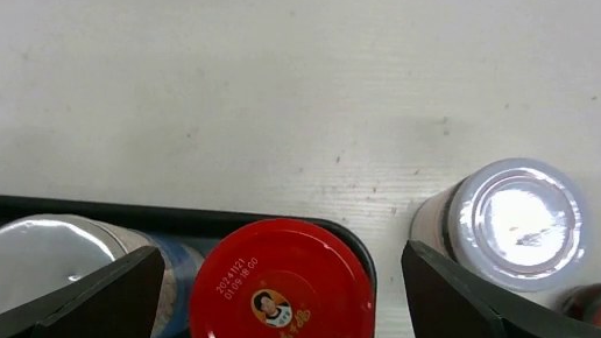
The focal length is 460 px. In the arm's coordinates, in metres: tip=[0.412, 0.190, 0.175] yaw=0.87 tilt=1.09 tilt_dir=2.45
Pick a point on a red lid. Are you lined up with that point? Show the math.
Red lid: at (281, 312)
Going straight down, the gripper lands at: (283, 258)
Gap right in the image ≈ -0.001 m
Gap up in the image ≈ -0.019 m
Image right, in the arm's axes = (cos(yaw), sin(yaw)) = (cos(0.87), sin(0.87)) = (0.645, 0.764)
Image up, in the arm's axes = (-sin(yaw), cos(yaw)) = (-0.764, 0.645)
Move = gap right × image right + gap up × image up = -0.001 × (0.645, 0.764) + (-0.019) × (-0.764, 0.645) = (0.014, -0.013) m
Goal = tip + move = (0.412, 0.190) + (0.014, -0.013) = (0.426, 0.177) m
Length of the move = √(0.014² + (-0.013)²) = 0.019 m
Lined up (within 0.02 m)? 0.019 < 0.02, so yes
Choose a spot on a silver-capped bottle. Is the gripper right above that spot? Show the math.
Silver-capped bottle: at (516, 224)
Going straight down, the gripper lands at: (283, 258)
Gap right in the image ≈ 0.103 m
Gap up in the image ≈ 0.016 m
Image right, in the arm's axes = (cos(yaw), sin(yaw)) = (cos(0.87), sin(0.87)) = (0.645, 0.764)
Image up, in the arm's axes = (-sin(yaw), cos(yaw)) = (-0.764, 0.645)
Move = gap right × image right + gap up × image up = 0.103 × (0.645, 0.764) + 0.016 × (-0.764, 0.645) = (0.054, 0.089) m
Goal = tip + move = (0.412, 0.190) + (0.054, 0.089) = (0.466, 0.279) m
Length of the move = √(0.054² + 0.089²) = 0.104 m
Lined up (within 0.02 m)? 0.104 ≥ 0.02, so no
